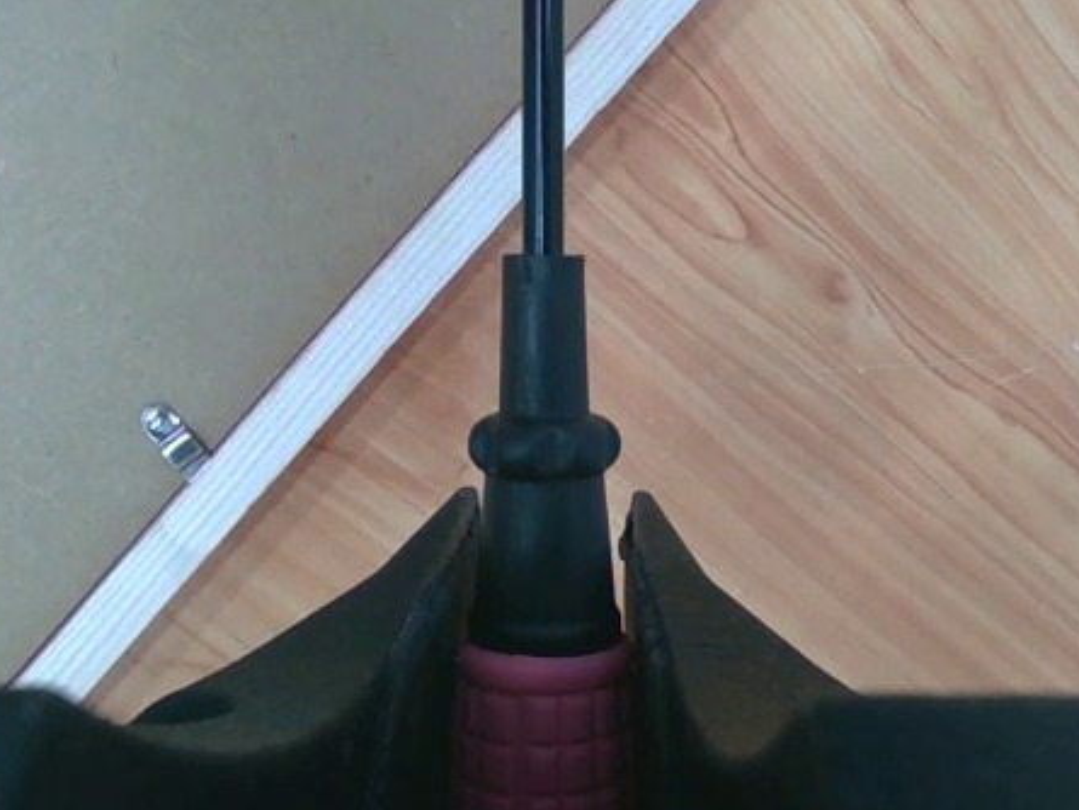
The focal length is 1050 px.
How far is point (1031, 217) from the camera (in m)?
0.304
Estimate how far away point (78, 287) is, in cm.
24.0
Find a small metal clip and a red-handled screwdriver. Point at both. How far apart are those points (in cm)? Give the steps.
Small metal clip: pixel (180, 447), depth ~ 25.2 cm
Red-handled screwdriver: pixel (544, 774), depth ~ 10.6 cm
Difference across the image ~ 9.8 cm
Depth difference = 25.2 - 10.6 = 14.6 cm
Distance = sqrt(difference across the image**2 + depth difference**2) = sqrt(9.8**2 + 14.6**2) = 17.6 cm
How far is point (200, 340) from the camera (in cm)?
24.8
